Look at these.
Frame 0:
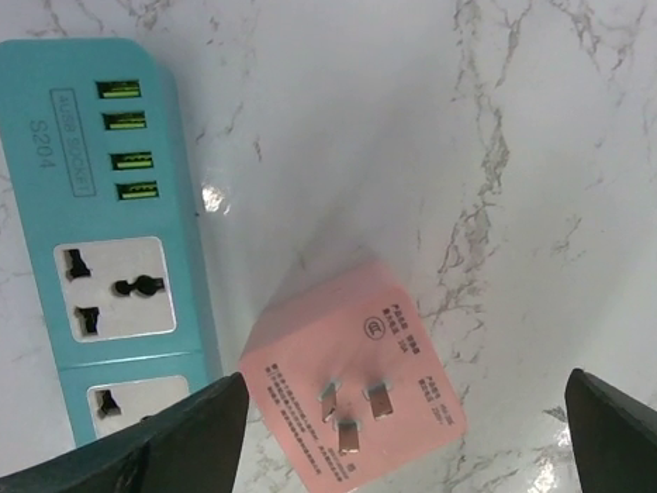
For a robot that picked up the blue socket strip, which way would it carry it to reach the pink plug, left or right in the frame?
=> right
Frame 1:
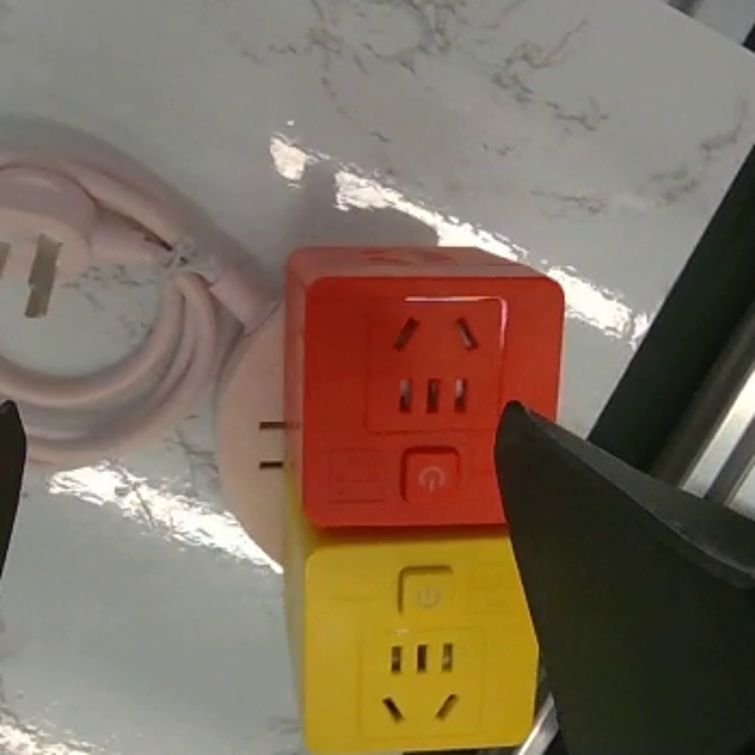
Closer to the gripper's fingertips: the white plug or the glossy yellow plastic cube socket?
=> the glossy yellow plastic cube socket
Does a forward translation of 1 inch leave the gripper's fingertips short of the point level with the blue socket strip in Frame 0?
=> yes
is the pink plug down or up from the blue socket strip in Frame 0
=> down
